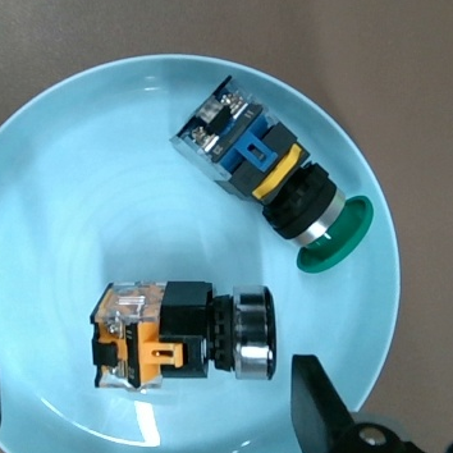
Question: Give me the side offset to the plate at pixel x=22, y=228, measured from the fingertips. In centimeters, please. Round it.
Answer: left 6 centimeters

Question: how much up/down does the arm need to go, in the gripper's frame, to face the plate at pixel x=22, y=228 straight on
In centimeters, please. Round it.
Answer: up 4 centimeters

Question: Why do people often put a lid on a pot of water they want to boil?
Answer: To heat it faster

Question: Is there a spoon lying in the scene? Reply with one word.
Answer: No

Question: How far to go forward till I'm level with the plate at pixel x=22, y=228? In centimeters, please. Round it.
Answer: 5 centimeters

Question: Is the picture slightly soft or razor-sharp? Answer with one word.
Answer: Soft

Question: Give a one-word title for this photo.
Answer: Switches

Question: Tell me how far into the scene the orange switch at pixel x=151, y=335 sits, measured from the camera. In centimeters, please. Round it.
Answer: 18 centimeters

